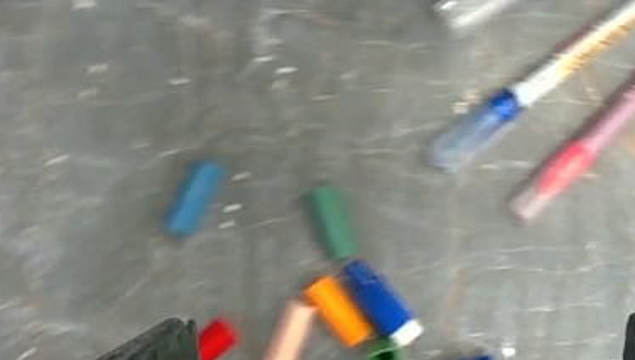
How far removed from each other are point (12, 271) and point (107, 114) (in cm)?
7.4

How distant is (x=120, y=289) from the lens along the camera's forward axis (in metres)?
0.309

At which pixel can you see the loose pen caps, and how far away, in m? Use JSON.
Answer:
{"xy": [341, 311], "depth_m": 0.297}

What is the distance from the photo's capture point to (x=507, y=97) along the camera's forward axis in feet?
0.983

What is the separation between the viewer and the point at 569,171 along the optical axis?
297 mm

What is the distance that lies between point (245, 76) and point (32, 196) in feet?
0.322

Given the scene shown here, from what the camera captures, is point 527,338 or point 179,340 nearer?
point 179,340

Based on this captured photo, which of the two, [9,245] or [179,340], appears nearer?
[179,340]

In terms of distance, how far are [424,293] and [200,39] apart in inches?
5.49

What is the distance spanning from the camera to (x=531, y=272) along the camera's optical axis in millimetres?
304

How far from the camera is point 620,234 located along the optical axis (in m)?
0.304

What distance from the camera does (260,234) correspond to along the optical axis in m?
0.308

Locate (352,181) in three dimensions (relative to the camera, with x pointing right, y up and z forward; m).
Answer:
(0.016, -0.001, 0.308)

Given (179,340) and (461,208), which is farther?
(461,208)

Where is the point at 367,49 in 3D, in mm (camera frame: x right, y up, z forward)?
(22, 54, 310)

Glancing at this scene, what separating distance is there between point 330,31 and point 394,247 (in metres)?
0.094

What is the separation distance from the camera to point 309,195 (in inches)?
12.08

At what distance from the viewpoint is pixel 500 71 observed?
308mm
